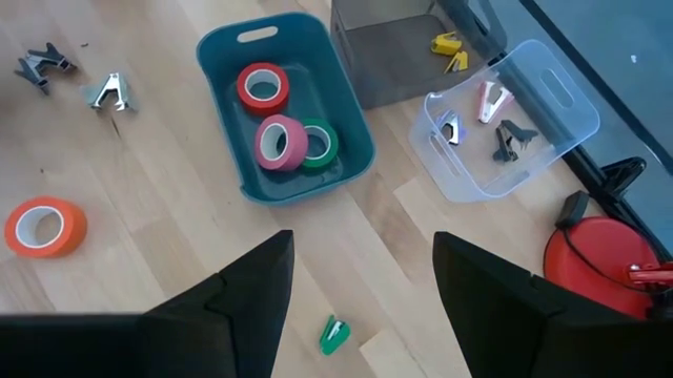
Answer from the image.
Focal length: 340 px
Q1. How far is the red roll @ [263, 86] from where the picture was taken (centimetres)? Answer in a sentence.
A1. Measured from the camera, the red roll @ [263, 86] is 43 centimetres away.

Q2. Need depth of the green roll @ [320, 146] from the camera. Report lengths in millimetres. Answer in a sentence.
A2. Looking through the camera, the green roll @ [320, 146] is about 427 millimetres away.

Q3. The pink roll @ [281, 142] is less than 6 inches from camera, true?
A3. nope

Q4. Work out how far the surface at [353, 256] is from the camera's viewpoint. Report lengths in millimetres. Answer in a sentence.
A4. The surface at [353, 256] lies at roughly 404 millimetres from the camera.

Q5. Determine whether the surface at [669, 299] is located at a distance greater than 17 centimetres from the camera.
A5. yep

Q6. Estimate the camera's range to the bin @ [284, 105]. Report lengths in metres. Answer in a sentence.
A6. Relative to the camera, the bin @ [284, 105] sits at a depth of 0.43 metres.

